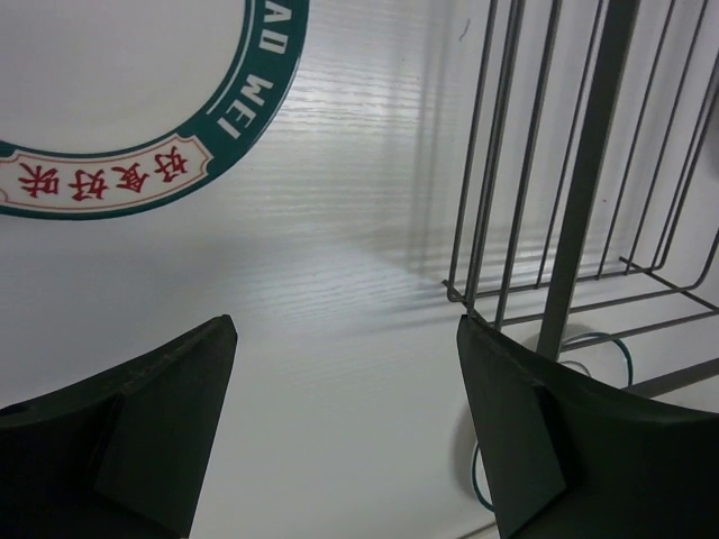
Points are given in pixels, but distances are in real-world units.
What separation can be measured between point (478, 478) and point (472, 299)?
17.8 centimetres

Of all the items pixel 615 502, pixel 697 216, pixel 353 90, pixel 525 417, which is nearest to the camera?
pixel 615 502

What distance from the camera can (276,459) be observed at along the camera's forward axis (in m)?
0.270

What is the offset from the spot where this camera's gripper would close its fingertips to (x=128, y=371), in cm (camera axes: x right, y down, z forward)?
(-4.4, 0.3, -5.4)

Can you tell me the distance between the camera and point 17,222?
6.78 inches

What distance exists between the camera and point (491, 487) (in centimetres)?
11.1

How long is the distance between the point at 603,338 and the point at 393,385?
18.8 cm

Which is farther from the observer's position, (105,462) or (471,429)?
(471,429)

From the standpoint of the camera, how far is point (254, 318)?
0.231 m

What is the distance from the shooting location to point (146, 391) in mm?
87

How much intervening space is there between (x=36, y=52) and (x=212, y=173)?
0.072m

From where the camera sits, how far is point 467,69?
23.2cm

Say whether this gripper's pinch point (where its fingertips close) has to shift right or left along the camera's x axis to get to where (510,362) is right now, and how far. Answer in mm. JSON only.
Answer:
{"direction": "right", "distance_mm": 40}

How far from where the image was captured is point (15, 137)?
16.2 centimetres

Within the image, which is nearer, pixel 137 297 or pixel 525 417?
pixel 525 417

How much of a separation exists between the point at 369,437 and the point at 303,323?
0.347ft

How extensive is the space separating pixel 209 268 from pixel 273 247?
0.106 feet

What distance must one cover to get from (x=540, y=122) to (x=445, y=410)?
205mm

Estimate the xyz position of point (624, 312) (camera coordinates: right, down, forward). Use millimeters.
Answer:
(225, 37, 377)

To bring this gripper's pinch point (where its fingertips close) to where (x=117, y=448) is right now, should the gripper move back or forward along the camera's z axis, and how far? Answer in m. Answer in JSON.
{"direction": "back", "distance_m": 0.072}

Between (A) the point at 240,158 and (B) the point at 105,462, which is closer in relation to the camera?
(B) the point at 105,462

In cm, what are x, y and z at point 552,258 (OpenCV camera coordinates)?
(13.3, -0.8, 31.0)

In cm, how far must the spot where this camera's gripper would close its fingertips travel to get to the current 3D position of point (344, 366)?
12.5

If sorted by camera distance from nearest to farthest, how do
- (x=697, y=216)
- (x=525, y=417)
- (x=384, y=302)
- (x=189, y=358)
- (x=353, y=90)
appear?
(x=525, y=417), (x=189, y=358), (x=353, y=90), (x=384, y=302), (x=697, y=216)

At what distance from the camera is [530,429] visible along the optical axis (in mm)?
84

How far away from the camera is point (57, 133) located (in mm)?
168

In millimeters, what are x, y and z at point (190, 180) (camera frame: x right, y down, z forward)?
(-71, -37, 179)
